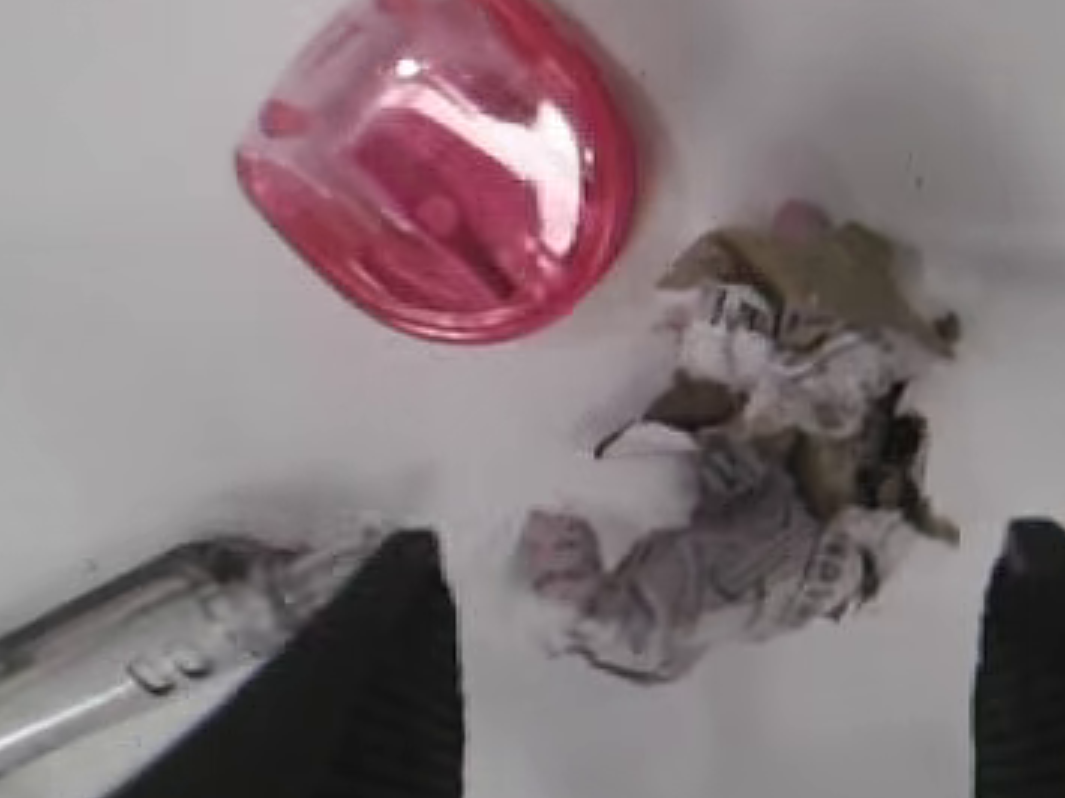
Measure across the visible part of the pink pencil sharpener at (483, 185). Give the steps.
Real size ≈ 4.1 cm
Endpoints: (324, 26), (589, 291)
Size in the image = √((589 - 324)² + (291 - 26)²) = 375 px
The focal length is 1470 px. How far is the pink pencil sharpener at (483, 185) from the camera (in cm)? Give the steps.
Depth = focal length × real size / size in the image = 1470 × 4.1 / 375 = 16.1 cm
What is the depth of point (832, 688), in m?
0.177
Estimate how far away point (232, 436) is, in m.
0.179
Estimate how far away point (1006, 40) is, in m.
0.168
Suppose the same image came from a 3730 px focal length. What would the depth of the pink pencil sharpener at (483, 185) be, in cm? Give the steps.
Depth = focal length × real size / size in the image = 3730 × 4.1 / 375 = 40.8 cm
